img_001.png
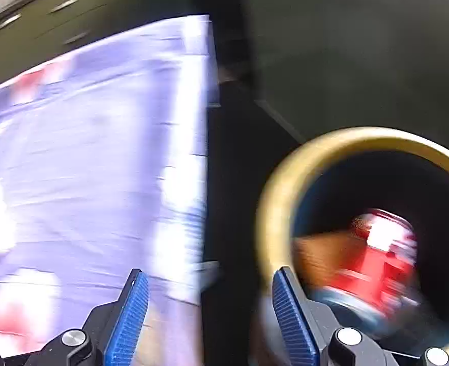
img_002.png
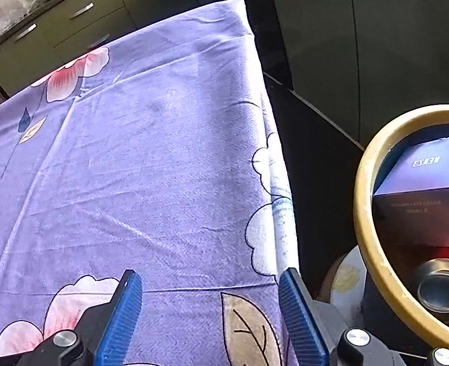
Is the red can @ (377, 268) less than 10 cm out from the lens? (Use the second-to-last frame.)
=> nope
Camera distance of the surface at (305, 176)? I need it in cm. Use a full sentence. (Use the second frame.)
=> From where the picture was taken, the surface at (305, 176) is about 103.2 cm away.
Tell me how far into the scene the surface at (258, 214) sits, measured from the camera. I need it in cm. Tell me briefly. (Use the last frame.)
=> The surface at (258, 214) is at a depth of 16.9 cm.
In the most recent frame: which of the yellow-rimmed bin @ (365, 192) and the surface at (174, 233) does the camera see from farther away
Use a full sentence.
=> Between the yellow-rimmed bin @ (365, 192) and the surface at (174, 233), the greater distance from the camera belongs to the yellow-rimmed bin @ (365, 192).
